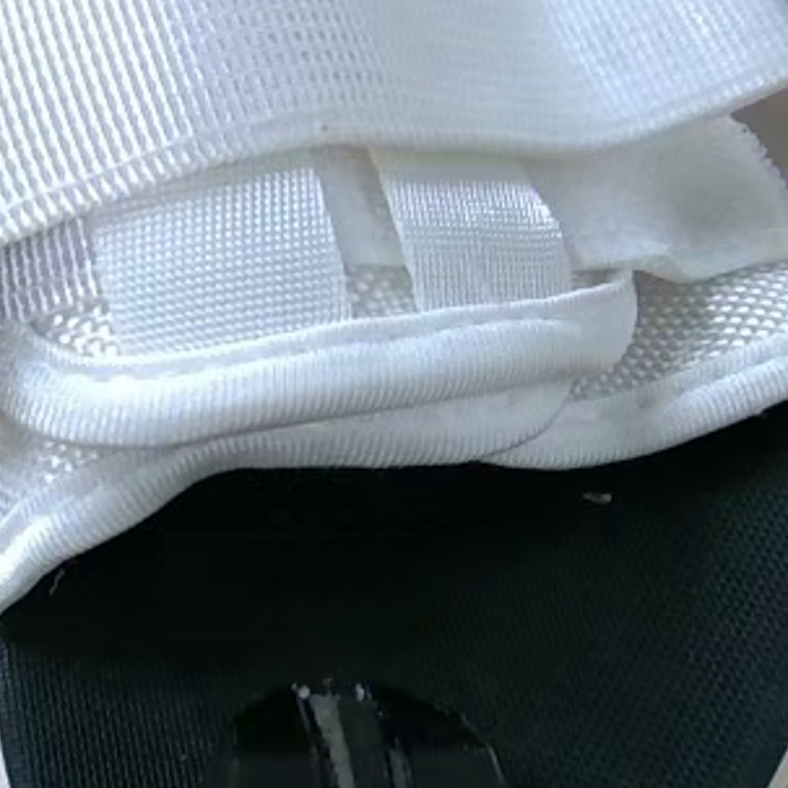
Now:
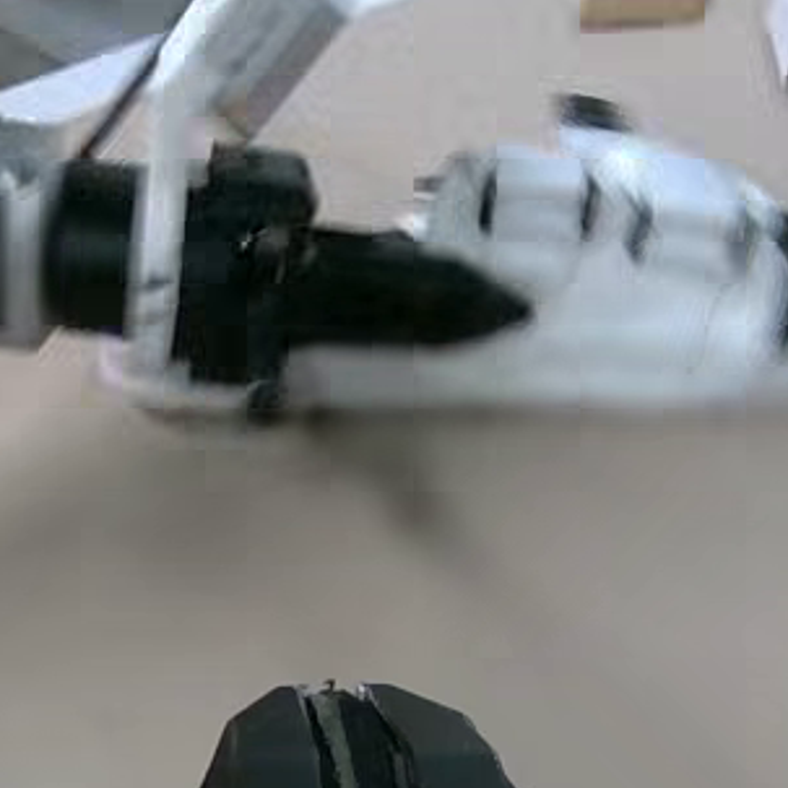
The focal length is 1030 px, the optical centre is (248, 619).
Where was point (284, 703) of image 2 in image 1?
on the gripper
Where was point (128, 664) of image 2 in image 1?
out of view
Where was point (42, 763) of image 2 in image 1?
out of view
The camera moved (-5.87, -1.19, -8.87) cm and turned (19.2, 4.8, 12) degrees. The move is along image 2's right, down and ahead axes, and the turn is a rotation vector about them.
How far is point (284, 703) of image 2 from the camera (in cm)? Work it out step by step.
Same point in image 1: it moves with the camera, so can't triangulate
Depth by eye ≈ 8.5 cm
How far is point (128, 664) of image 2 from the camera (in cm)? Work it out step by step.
Same point in image 1: out of view, so can't triangulate
Depth by eye ≈ 26.8 cm
